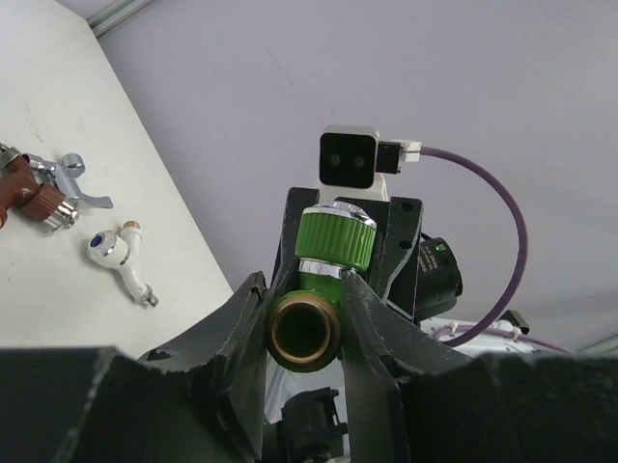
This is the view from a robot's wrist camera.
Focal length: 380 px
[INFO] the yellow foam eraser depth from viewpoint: can't see any yellow foam eraser
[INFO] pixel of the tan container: no tan container in view
